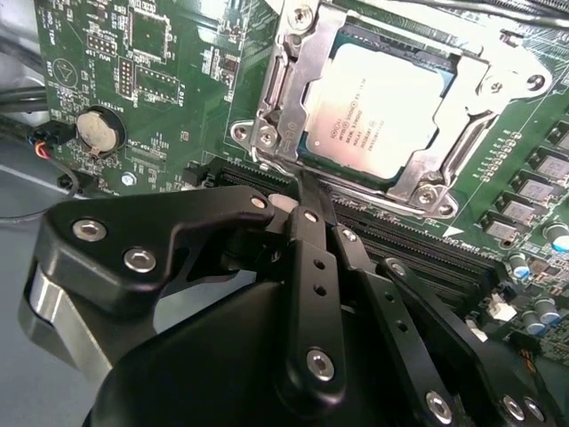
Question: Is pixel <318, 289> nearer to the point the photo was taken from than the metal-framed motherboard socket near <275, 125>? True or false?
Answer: true

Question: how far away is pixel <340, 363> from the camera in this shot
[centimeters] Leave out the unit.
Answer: 6.7

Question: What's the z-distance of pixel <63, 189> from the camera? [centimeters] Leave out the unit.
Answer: 18.9

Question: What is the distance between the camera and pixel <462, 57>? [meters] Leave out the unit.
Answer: 0.116

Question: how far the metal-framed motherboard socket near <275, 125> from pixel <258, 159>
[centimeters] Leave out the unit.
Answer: 1.8

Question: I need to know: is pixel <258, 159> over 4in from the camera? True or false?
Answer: true

